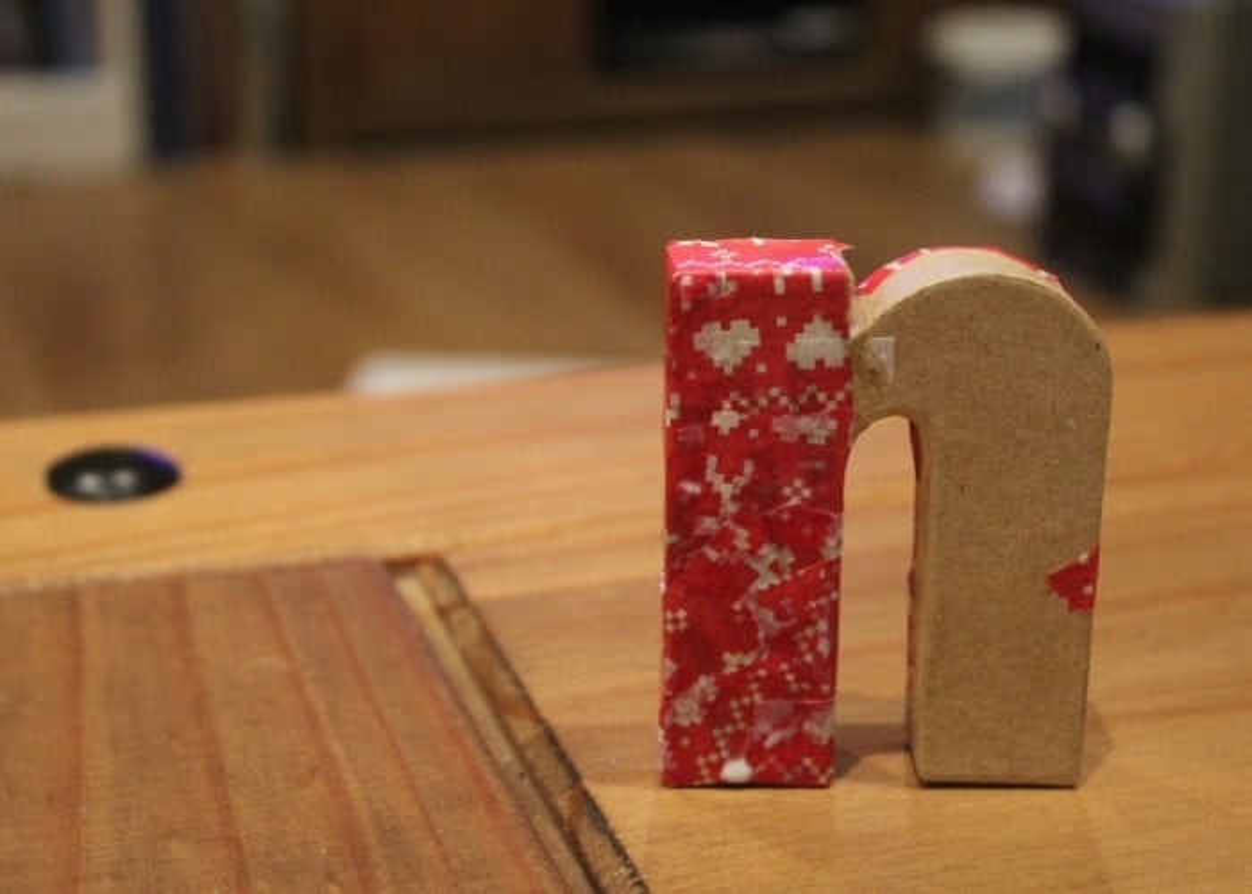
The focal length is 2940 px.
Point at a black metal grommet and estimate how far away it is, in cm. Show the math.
Location: (111, 474)
Endpoints: (47, 478), (177, 471)
Size in the image = sqrt((177 - 47)^2 + (478 - 471)^2) = 130 px
True size ≈ 3.4 cm
Depth = focal length * true size / size in the image = 2940 * 3.4 / 130 = 76.9 cm
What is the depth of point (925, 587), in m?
0.609
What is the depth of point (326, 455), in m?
0.786
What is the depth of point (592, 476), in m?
0.771
